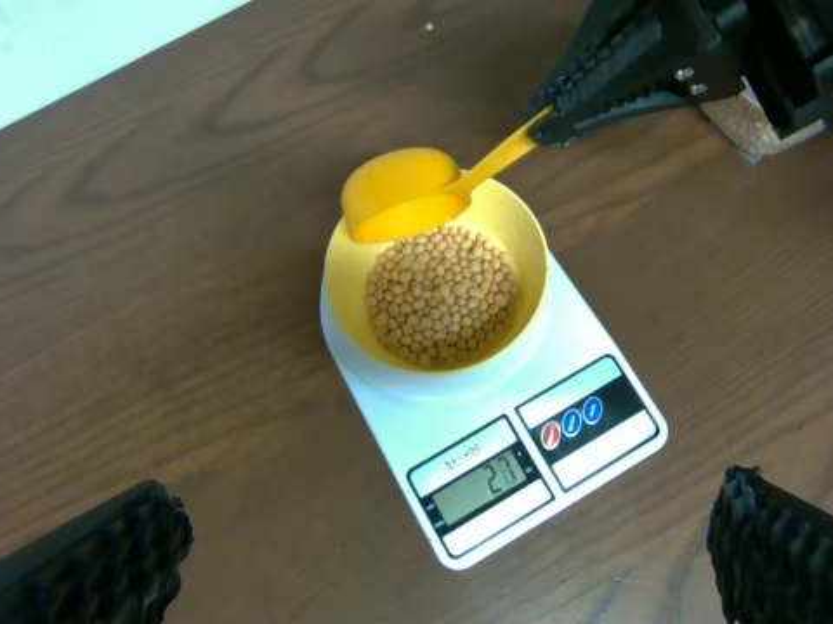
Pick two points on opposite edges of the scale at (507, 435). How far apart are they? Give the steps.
True span ≈ 15.1 cm
Edge pixels: (375, 438), (591, 311)
Span in the image = √((591 - 375)² + (438 - 311)²) = 251 px
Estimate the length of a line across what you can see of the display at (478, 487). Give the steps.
True span ≈ 5.1 cm
Edge pixels: (440, 510), (518, 464)
Span in the image = √((518 - 440)² + (510 - 464)²) = 91 px
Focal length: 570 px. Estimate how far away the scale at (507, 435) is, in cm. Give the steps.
Distance = focal length × true span / span in the image = 570 × 15.1 / 251 = 34.3 cm
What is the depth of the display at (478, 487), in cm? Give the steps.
Distance = focal length × true span / span in the image = 570 × 5.1 / 91 = 31.9 cm
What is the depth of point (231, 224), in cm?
41.6
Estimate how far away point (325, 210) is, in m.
0.41
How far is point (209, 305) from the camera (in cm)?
39.4
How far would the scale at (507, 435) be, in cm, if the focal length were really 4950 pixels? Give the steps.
Distance = focal length × true span / span in the image = 4950 × 15.1 / 251 = 297.8 cm
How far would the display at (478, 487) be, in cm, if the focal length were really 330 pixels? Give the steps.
Distance = focal length × true span / span in the image = 330 × 5.1 / 91 = 18.5 cm
